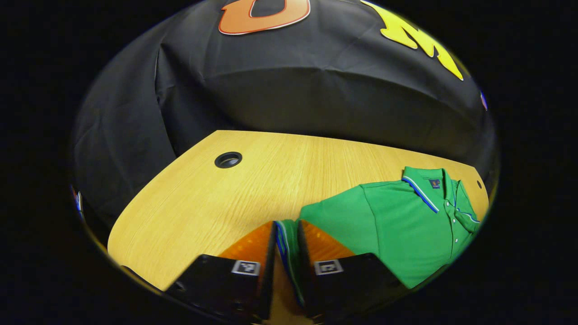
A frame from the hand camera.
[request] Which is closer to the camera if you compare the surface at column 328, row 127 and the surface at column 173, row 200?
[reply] the surface at column 173, row 200
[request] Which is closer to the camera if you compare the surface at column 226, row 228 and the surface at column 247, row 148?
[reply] the surface at column 226, row 228
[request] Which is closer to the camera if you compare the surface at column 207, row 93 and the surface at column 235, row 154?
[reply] the surface at column 235, row 154
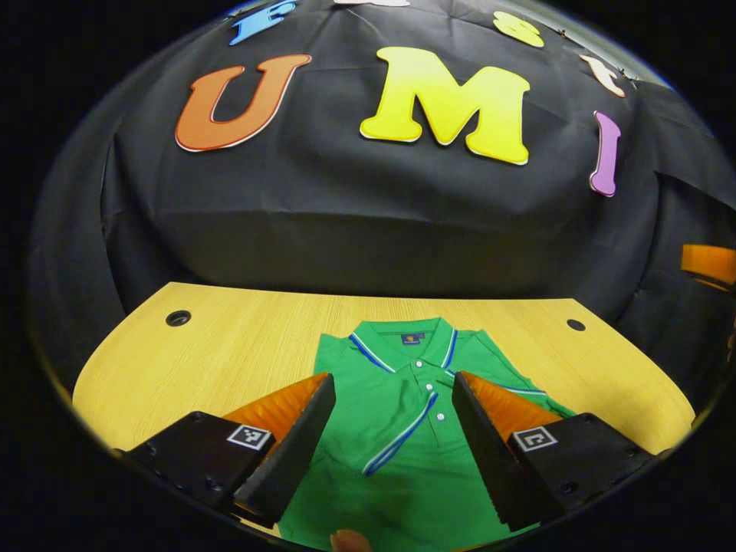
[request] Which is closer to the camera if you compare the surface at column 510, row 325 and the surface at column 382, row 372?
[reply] the surface at column 382, row 372
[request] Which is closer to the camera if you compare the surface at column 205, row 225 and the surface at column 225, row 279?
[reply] the surface at column 205, row 225
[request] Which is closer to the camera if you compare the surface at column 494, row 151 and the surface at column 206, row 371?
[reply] the surface at column 206, row 371
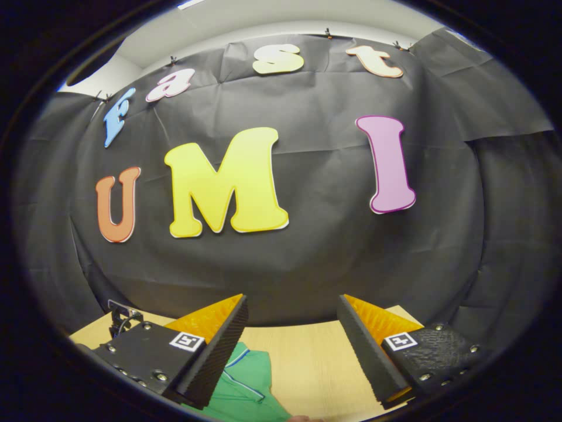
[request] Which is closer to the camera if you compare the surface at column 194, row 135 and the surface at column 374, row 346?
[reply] the surface at column 374, row 346
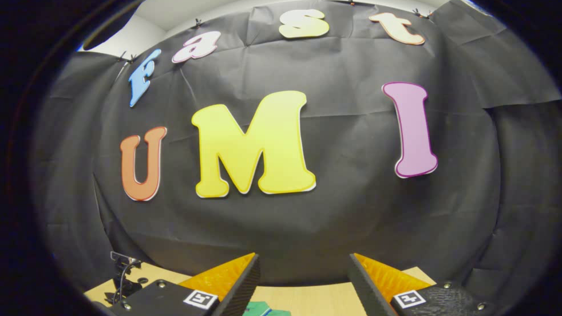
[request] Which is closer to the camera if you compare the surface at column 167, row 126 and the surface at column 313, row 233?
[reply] the surface at column 313, row 233
